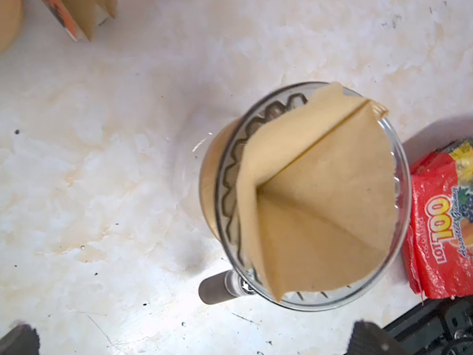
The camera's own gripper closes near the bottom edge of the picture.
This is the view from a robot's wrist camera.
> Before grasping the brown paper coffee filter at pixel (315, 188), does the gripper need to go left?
no
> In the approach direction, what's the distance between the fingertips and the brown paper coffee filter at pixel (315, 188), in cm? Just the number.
11.4
